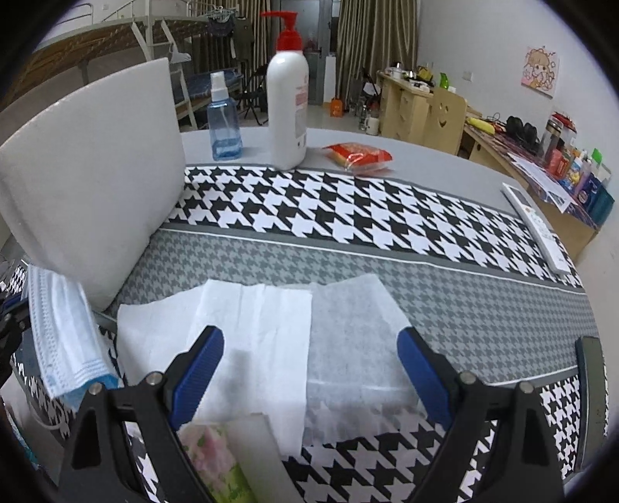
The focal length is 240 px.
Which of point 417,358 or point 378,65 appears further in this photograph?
point 378,65

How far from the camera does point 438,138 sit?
0.861 m

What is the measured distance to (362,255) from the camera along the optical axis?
190 mm

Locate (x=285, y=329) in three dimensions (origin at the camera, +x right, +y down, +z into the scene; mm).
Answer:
(-16, 41, 146)

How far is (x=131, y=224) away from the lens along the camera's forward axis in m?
0.161

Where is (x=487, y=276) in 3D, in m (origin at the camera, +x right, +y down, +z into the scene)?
(0.168, 0.013, 0.179)

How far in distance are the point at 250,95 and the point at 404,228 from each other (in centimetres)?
310.3

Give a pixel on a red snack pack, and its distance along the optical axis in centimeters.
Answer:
(357, 154), 26.4 centimeters

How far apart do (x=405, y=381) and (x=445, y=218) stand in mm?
184

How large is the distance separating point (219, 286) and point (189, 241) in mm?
65

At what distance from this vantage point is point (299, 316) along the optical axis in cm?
15.2

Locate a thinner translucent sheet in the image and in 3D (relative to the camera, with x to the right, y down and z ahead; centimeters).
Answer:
(356, 332), at (3.0, 4.5, 14.7)

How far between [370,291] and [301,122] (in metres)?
0.204

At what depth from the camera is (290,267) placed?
0.180 meters

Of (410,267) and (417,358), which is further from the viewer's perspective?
(410,267)

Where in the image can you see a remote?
(537,228)

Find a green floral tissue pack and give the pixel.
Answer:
(217, 460)

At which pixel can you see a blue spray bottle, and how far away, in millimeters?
(223, 124), 259 millimeters

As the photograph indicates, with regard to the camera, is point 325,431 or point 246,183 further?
point 246,183

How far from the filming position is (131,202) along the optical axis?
0.506ft

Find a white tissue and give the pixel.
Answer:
[247, 329]

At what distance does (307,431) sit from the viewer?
0.351 feet

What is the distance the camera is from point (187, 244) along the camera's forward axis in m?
0.193
